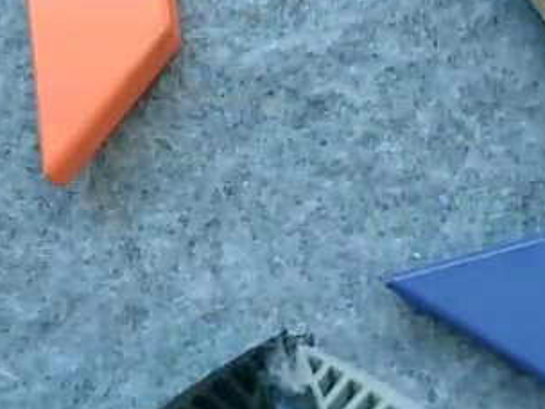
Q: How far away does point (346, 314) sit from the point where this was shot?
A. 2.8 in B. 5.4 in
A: B
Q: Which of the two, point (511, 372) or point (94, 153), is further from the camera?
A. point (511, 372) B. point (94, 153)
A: B
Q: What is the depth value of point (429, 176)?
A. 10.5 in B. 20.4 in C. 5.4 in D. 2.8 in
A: C
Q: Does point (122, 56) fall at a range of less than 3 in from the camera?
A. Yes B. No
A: B
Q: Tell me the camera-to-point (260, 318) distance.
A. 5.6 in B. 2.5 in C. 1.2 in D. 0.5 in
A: A
